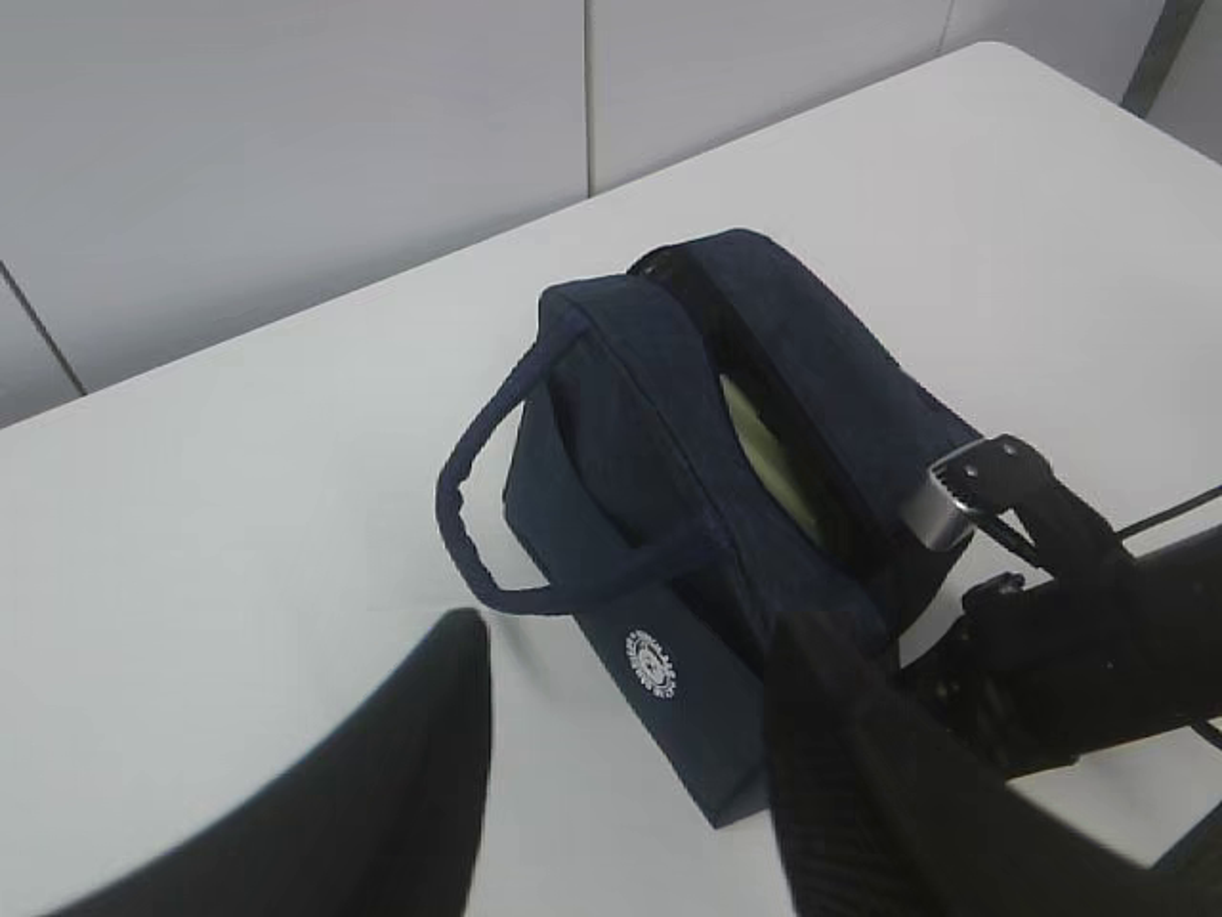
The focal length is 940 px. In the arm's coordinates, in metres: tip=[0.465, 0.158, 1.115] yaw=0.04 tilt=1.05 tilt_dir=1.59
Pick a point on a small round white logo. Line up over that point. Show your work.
Small round white logo: at (652, 663)
Spot straight below the gripper: below the picture
Offset right in the picture ≈ 0.027 m
Offset up in the picture ≈ 0.138 m
Picture right, in the arm's axes = (cos(yaw), sin(yaw)) = (cos(0.04), sin(0.04)) = (0.999, 0.040)
Picture up, in the arm's axes = (-sin(yaw), cos(yaw)) = (-0.040, 0.999)
Move = offset right * picture right + offset up * picture up = 0.027 * (0.999, 0.040) + 0.138 * (-0.040, 0.999) = (0.021, 0.139) m
Goal = tip + move = (0.465, 0.158) + (0.021, 0.139) = (0.486, 0.297) m
Distance to move = sqrt(0.021^2 + 0.139^2) = 0.141 m
Lined up before moving (within 0.02 m)? 0.141 >= 0.02, so no
